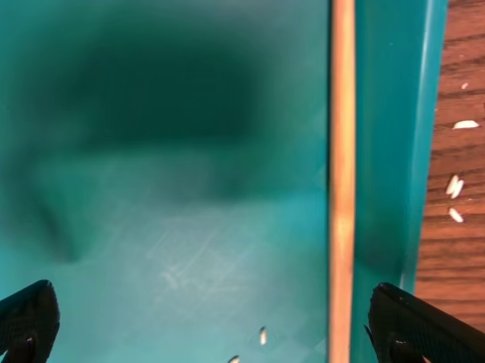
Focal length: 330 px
left or right from the jaws to the teal tray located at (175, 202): Left
offset from gripper axis to the thin wooden stick: Right: 4 cm, up: 3 cm
the teal tray vertical offset from gripper line, gripper frame: Up: 2 cm
